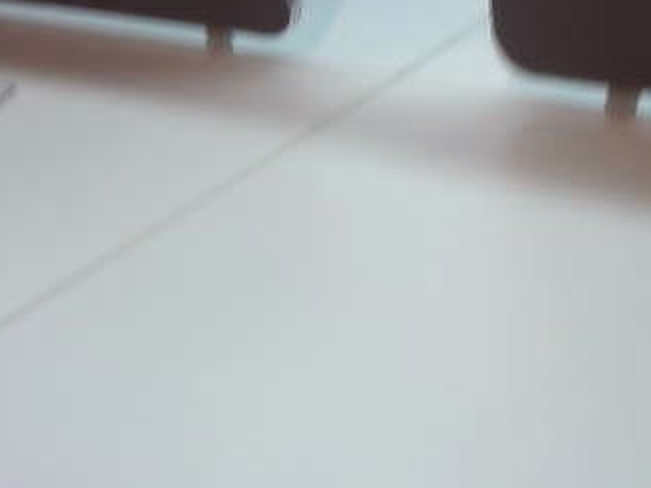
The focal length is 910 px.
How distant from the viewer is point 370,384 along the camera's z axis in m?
0.443

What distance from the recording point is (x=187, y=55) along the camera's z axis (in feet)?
2.952

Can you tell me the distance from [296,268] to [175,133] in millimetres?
239

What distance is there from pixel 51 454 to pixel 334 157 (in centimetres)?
31.0

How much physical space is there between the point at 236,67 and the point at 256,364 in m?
0.445

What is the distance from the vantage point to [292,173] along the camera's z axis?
65.4cm

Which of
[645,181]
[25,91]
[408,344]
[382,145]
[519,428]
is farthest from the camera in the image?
[25,91]

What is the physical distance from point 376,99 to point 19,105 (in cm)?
31.2

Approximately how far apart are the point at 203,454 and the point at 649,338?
22.2 cm

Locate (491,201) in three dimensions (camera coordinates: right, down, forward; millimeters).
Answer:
(106, -28, 580)

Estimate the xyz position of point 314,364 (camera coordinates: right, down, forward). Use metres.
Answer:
(-0.006, 0.061, 0.463)

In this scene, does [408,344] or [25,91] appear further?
[25,91]

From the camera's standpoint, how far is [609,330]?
44.9 centimetres

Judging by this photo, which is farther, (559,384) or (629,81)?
(629,81)

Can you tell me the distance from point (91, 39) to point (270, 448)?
0.669 metres

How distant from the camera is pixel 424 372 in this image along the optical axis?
0.444 meters

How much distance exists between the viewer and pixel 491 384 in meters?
0.428

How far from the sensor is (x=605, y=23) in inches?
24.58

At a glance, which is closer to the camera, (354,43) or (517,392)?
(517,392)

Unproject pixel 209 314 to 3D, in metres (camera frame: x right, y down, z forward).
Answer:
(-0.063, 0.039, 0.518)

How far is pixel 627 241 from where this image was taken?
517mm

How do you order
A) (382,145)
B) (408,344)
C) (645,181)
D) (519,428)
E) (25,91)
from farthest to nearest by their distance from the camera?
(25,91) → (382,145) → (645,181) → (408,344) → (519,428)

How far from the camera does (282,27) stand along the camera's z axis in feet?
2.638
